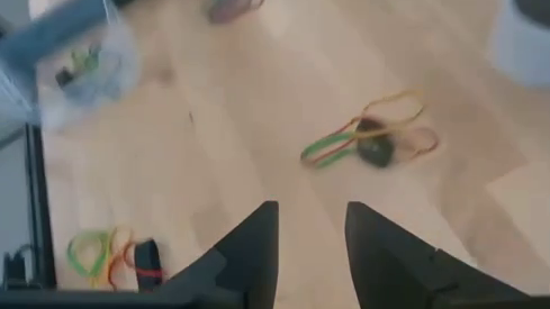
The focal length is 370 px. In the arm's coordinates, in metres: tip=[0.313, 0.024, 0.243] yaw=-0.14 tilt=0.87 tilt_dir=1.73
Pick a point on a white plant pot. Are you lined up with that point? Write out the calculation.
White plant pot: pixel (542, 55)
Spot straight below the gripper: (380, 300)
Error right in the image ≈ 0.168 m
Error up in the image ≈ 0.194 m
Image right, in the arm's axes = (cos(yaw), sin(yaw)) = (cos(-0.14), sin(-0.14)) = (0.990, -0.140)
Image up, in the arm's axes = (-sin(yaw), cos(yaw)) = (0.140, 0.990)
Move = error right × image right + error up × image up = 0.168 × (0.990, -0.140) + 0.194 × (0.140, 0.990) = (0.193, 0.169) m
Target = tip + move = (0.313, 0.024) + (0.193, 0.169) = (0.506, 0.193) m
Distance to move = √(0.193² + 0.169²) = 0.257 m
Lined up (within 0.02 m)? 0.257 ≥ 0.02, so no
